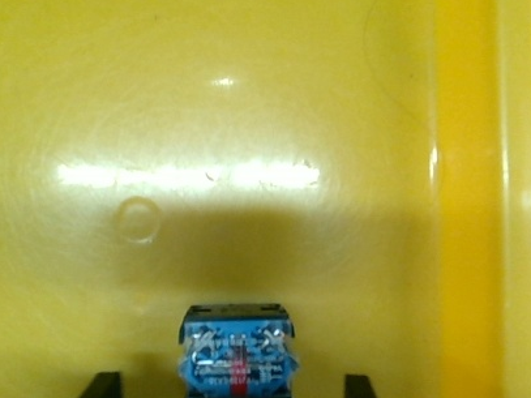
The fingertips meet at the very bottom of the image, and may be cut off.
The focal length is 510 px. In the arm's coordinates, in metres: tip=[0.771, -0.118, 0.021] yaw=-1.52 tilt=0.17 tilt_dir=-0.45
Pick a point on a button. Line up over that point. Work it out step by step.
Button: pixel (238, 375)
Spot straight below the gripper: (236, 397)
Error right in the picture ≈ 0.001 m
Error up in the picture ≈ 0.010 m
Picture right, in the arm's axes = (cos(yaw), sin(yaw)) = (cos(-1.52), sin(-1.52)) = (0.051, -0.999)
Picture up, in the arm's axes = (-sin(yaw), cos(yaw)) = (0.999, 0.051)
Move = error right × picture right + error up × picture up = 0.001 × (0.051, -0.999) + 0.010 × (0.999, 0.051) = (0.010, 0.000) m
New position = tip + move = (0.771, -0.118) + (0.010, 0.000) = (0.781, -0.118) m
Length of the move = √(0.010² + 0.000²) = 0.010 m
Already lined up (within 0.02 m)? 0.010 < 0.02, so yes
